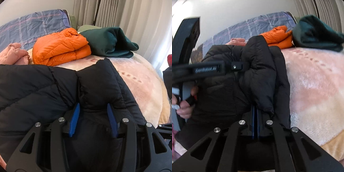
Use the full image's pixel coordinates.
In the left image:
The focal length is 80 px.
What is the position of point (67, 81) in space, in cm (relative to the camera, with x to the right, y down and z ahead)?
(-2.7, -0.6, 11.8)

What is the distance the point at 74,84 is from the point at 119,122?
0.080 meters

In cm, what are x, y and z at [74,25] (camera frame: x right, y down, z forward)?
(-19.8, -93.5, 101.6)

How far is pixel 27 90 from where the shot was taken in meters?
0.097

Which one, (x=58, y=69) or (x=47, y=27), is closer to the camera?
(x=58, y=69)

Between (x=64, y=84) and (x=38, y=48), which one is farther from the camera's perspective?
(x=38, y=48)

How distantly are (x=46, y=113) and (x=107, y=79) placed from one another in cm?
9.1

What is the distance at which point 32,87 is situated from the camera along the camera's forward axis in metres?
0.102

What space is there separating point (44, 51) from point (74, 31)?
6.69 inches

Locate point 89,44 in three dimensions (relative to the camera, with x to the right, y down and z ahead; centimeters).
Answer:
(1.4, -18.2, 32.4)

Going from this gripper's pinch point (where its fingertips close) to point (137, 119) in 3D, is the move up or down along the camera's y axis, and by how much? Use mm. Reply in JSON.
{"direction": "down", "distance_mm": 21}

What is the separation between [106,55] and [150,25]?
0.857 m

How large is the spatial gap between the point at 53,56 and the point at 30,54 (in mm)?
258

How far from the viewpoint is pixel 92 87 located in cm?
10.8

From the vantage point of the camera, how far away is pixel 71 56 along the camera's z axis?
277mm

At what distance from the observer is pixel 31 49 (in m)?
0.468

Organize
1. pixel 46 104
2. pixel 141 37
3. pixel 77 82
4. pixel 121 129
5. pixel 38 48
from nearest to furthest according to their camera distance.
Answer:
1. pixel 121 129
2. pixel 46 104
3. pixel 77 82
4. pixel 38 48
5. pixel 141 37

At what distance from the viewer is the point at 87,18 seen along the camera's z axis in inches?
37.22

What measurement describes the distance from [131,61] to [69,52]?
0.285 m

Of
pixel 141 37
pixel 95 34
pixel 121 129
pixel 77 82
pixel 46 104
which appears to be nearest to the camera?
pixel 121 129

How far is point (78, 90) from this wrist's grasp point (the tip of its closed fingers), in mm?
36

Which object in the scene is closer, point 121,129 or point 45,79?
point 121,129

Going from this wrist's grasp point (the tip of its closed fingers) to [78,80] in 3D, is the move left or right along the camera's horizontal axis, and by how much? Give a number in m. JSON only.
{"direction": "left", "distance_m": 0.022}

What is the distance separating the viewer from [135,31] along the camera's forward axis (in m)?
0.686

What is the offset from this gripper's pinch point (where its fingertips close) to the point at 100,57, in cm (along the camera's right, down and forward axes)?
(5.0, -15.1, 19.2)

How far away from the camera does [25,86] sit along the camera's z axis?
97 mm

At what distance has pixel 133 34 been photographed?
719mm
